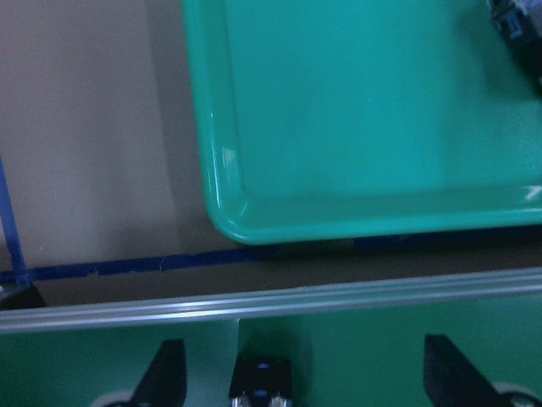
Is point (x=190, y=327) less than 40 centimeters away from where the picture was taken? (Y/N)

Y

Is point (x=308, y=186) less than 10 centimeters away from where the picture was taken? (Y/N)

N

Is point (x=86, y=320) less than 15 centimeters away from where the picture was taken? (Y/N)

N

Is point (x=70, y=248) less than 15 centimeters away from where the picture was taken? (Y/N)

N

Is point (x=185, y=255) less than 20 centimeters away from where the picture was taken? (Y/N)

N

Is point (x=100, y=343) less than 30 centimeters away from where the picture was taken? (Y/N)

Y

